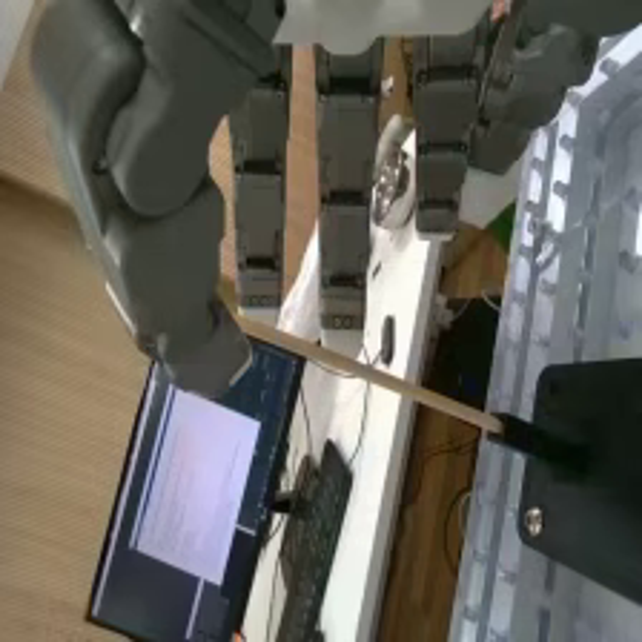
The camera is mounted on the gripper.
distance camera to the black holder @ 551,448	174 mm
d(point 394,325, the black holder @ 551,448)	469 mm
depth to point 4,270	2310 mm
Euclidean distance point 362,514 to point 505,454	365 mm
